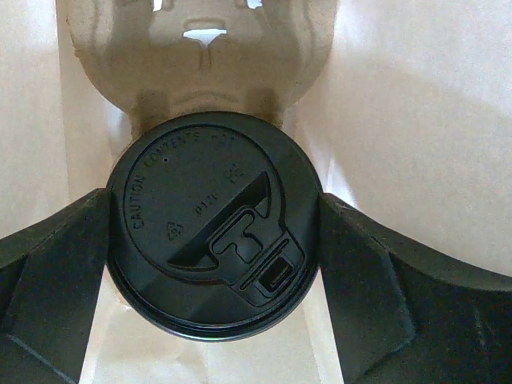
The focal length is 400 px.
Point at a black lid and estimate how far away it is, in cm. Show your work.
Position in the image: (214, 259)
Edge pixels: (214, 113), (214, 339)
Size in pixels = 339 - 113 = 226 px
Actual size ~ 8.1 cm
Depth = focal length * actual size / size in pixels = 400 * 8.1 / 226 = 14.3 cm
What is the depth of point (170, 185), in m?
0.15
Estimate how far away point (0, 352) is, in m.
0.07
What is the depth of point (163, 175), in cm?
14.9
